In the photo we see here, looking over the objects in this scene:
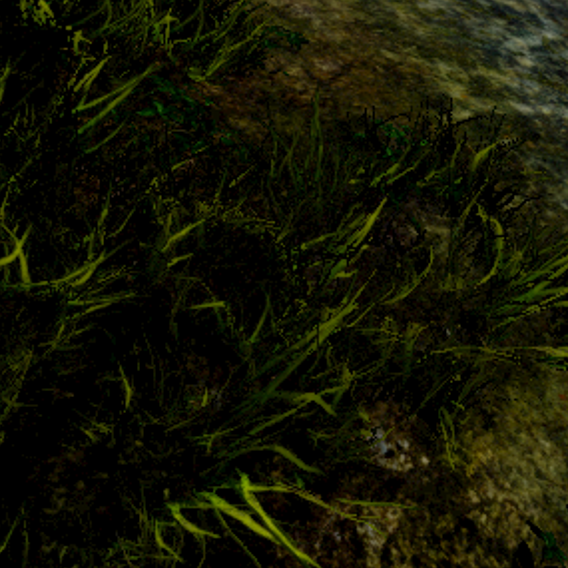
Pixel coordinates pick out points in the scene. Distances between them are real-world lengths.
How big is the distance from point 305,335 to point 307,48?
1874 mm

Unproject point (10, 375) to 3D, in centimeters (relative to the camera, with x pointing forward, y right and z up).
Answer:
(129, -55, -17)

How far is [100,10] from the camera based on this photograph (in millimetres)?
1966

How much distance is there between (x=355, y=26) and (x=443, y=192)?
57.8 inches

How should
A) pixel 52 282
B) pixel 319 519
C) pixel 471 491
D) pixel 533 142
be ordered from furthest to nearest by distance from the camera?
pixel 533 142, pixel 471 491, pixel 319 519, pixel 52 282

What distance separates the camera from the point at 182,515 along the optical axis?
52.6 inches

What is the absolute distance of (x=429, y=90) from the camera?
2952 millimetres

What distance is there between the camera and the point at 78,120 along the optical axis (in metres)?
1.93

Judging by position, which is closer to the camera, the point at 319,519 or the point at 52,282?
the point at 52,282

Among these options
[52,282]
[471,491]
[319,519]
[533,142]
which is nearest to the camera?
[52,282]

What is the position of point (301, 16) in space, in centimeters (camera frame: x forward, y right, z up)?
(315, 9, 140)

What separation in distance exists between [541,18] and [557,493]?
3.25m

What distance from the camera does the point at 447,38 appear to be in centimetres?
341

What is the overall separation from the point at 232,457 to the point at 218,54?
160cm

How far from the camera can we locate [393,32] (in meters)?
3.29

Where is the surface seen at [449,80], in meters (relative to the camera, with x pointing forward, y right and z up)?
(3.07, 0.81, 1.01)

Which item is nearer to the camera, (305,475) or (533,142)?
(305,475)

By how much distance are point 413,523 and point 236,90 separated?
1631mm

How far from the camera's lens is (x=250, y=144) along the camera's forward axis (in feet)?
6.74

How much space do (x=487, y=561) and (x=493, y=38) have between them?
2.91 metres

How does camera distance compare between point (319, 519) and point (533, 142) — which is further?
point (533, 142)

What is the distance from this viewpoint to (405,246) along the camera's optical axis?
2.21 m

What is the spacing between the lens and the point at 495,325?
2.11 m
